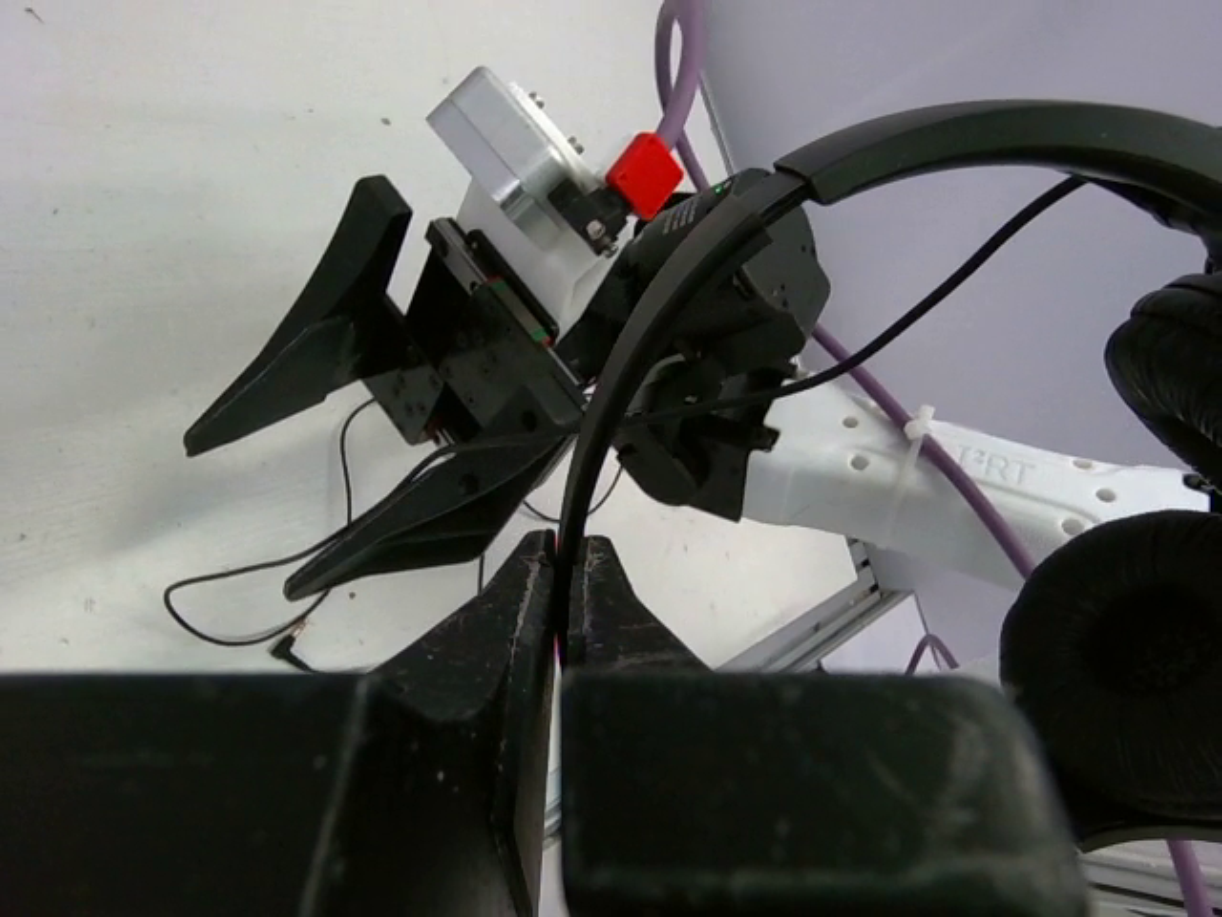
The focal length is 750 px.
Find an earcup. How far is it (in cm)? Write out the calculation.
Pixel: (1114, 625)
Edges: (1111, 522), (1111, 799)
Span in pixels = 799 − 522 = 277 px
Actual span ≈ 5.8 cm
Distance = focal length × actual span / span in pixels = 750 × 5.8 / 277 = 15.7 cm
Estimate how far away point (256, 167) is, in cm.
47.6
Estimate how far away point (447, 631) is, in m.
0.094
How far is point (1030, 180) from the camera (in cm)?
65.5
